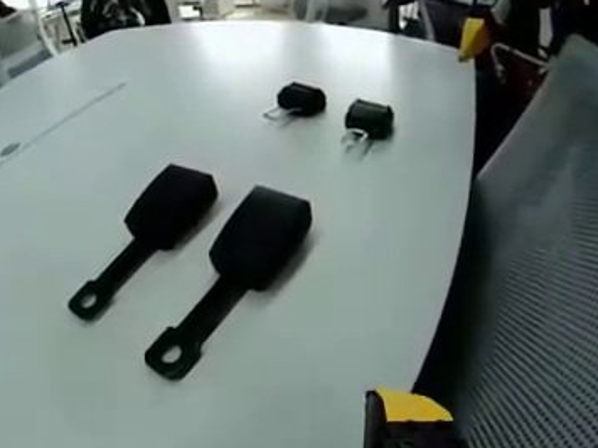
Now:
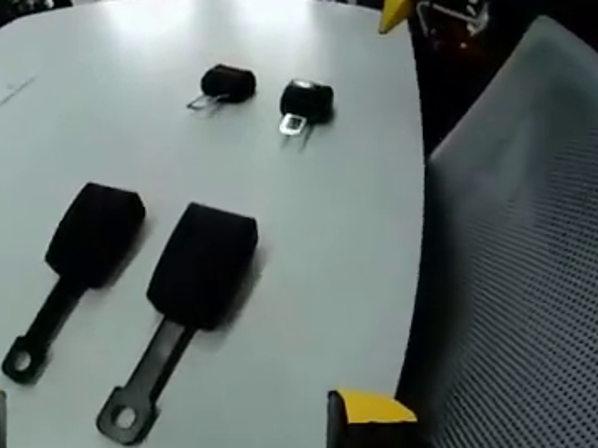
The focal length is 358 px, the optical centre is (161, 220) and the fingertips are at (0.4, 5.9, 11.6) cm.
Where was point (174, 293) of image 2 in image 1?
[232, 258]
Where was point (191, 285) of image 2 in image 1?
[247, 252]
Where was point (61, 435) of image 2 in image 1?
[112, 365]
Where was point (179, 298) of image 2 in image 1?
[235, 262]
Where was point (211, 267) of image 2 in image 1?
[267, 235]
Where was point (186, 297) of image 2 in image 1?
[242, 261]
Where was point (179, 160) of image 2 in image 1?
[251, 158]
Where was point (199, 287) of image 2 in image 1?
[254, 254]
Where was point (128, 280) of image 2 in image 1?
[195, 245]
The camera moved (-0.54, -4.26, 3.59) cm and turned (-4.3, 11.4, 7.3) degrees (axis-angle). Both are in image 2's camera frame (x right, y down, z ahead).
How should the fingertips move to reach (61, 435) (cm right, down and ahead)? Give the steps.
Same point in image 1: (112, 365)
Lens distortion: too large to triangulate
Depth ≈ 18.1 cm
Right of the camera ≈ -6.0 cm
Down from the camera ≈ 12.9 cm
From the fingertips = (right, down, depth) - fingertips = (-6.0, 12.9, 18.1) - (0.4, 5.9, 11.6) = (-6.4, 7.0, 6.5) cm
Between the fingers? no
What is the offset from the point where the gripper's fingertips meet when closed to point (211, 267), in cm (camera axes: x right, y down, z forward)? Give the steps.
Same point in image 1: (267, 235)
Lens distortion: small
Without the rotation = (267, 235) rotated by (4.3, -11.4, -7.3) degrees = (192, 199)
Disparity in y = 199 - 267 = -68 px
Pixels from centre = 199 - 220 = -21 px
Depth = (focal length · move down - pixels from centre · move ahead) / disparity = (358 · (-4.26) - (-21) · 3.59) / (-68) = (-1525.08 - (-75.39)) / (-68) = -1449.69 / (-68) = 21.3 cm
Right of the camera = (x - centre x) · depth / focal length = (211 - 161) · 21.3 / 358 = 3.0 cm
Down from the camera = (y - centre y) · depth / focal length = (267 - 220) · 21.3 / 358 = 2.8 cm
From the fingertips = (right, down, depth) - fingertips = (3.0, 2.8, 21.3) - (0.4, 5.9, 11.6) = (2.6, -3.1, 9.7) cm
Between the fingers? no
